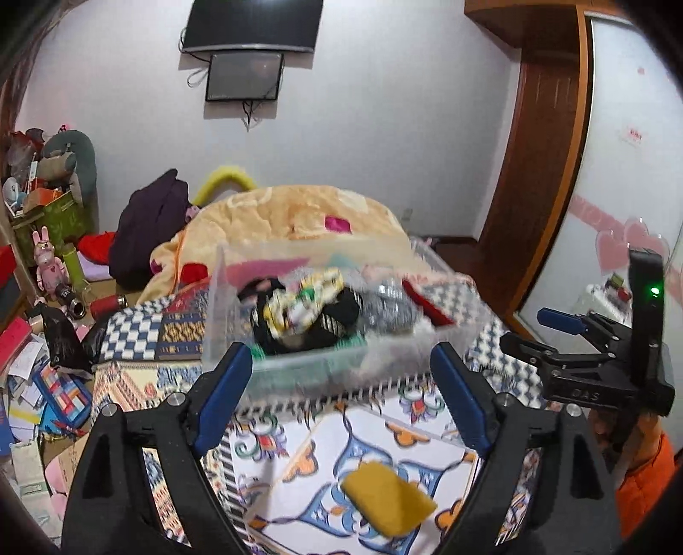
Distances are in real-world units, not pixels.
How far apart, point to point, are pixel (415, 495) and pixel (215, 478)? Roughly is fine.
approximately 150 mm
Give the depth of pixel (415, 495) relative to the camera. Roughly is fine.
approximately 128 mm
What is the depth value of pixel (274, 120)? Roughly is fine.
approximately 1274 mm
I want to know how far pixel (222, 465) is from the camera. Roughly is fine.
approximately 151 mm
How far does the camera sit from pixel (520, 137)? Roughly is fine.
approximately 1614 mm
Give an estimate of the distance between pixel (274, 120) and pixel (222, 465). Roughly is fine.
approximately 1553 mm
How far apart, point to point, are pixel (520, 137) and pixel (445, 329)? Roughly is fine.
approximately 2340 mm
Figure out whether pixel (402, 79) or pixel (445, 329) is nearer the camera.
pixel (445, 329)
